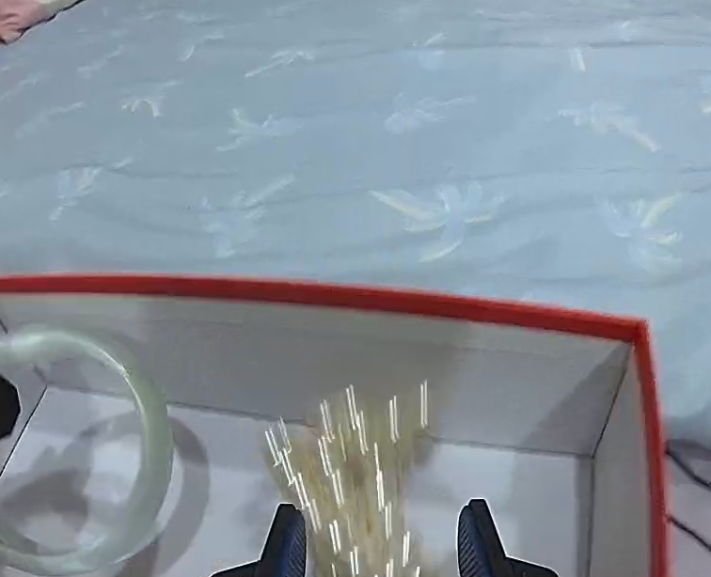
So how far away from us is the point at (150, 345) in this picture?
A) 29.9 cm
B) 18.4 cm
B) 18.4 cm
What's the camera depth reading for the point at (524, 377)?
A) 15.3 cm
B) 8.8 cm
A) 15.3 cm
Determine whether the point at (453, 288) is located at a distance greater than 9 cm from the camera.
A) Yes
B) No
A) Yes
